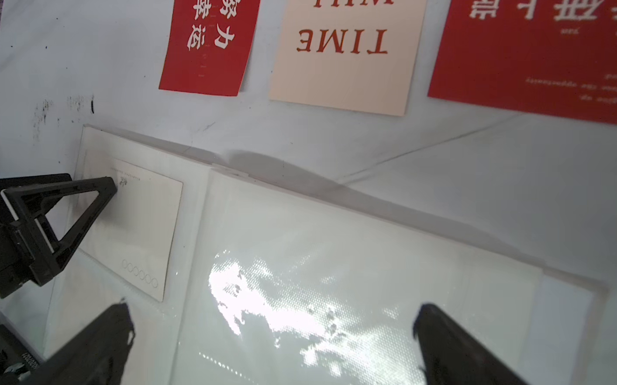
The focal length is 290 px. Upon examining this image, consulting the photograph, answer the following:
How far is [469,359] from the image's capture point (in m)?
0.082

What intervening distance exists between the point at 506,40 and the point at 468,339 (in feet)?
0.481

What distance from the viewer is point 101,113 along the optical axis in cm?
27.5

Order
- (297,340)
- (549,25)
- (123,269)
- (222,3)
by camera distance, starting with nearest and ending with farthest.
(549,25)
(297,340)
(222,3)
(123,269)

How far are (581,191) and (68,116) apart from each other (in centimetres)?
43.1

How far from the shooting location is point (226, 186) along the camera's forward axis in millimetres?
210

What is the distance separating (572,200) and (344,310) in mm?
124

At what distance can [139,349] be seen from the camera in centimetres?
24.5

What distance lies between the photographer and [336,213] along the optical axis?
0.188m

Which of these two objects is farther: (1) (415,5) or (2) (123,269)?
(2) (123,269)

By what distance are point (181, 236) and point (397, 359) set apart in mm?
164

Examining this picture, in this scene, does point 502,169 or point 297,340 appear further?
point 297,340

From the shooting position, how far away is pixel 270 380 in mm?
205

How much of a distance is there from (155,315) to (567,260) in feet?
0.873

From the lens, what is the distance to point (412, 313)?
0.583 feet

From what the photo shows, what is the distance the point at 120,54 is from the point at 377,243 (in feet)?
0.953

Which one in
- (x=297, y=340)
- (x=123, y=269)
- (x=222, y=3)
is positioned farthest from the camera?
(x=123, y=269)

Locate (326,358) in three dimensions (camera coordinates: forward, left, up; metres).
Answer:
(0.192, -0.009, -0.093)

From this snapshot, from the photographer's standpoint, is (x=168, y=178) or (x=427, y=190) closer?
(x=427, y=190)

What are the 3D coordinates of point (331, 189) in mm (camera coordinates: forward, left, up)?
(194, -13, 3)

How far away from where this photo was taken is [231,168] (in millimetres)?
219

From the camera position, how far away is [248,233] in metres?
0.206

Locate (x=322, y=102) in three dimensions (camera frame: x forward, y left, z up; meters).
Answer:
(0.194, -0.008, 0.057)
